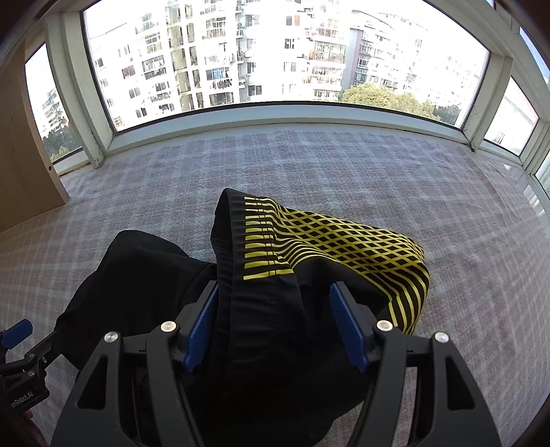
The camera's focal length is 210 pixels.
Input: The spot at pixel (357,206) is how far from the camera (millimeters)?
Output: 245mm
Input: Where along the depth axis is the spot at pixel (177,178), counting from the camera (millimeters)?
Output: 267mm
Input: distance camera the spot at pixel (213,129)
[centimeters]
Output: 33.2cm
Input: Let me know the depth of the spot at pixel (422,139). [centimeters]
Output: 35.8cm
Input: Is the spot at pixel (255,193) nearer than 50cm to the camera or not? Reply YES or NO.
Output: YES
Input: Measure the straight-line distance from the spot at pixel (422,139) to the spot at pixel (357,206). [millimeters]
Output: 310mm
